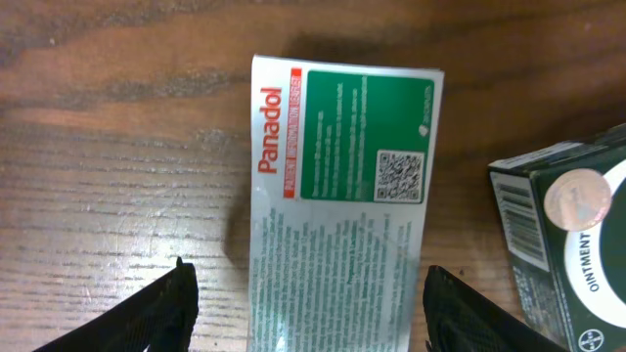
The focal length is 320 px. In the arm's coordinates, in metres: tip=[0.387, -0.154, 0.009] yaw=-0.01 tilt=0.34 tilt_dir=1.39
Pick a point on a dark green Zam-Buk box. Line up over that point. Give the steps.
Dark green Zam-Buk box: pixel (559, 191)
Where the gripper would land: (309, 290)
Error right in the picture ≈ 0.070 m
Error up in the picture ≈ 0.032 m
Picture right, in the arm's axes = (cos(yaw), sin(yaw)) = (cos(-0.01), sin(-0.01)) = (1.000, -0.010)
Picture up, in the arm's axes = (-sin(yaw), cos(yaw)) = (0.010, 1.000)
Move = error right · picture right + error up · picture up = 0.070 · (1.000, -0.010) + 0.032 · (0.010, 1.000) = (0.070, 0.031) m
Goal = tip + move = (0.387, -0.154) + (0.070, 0.031) = (0.457, -0.123) m
Distance to move = √(0.070² + 0.031²) = 0.077 m
Lined up to begin with (within 0.02 m)? 0.077 ≥ 0.02, so no
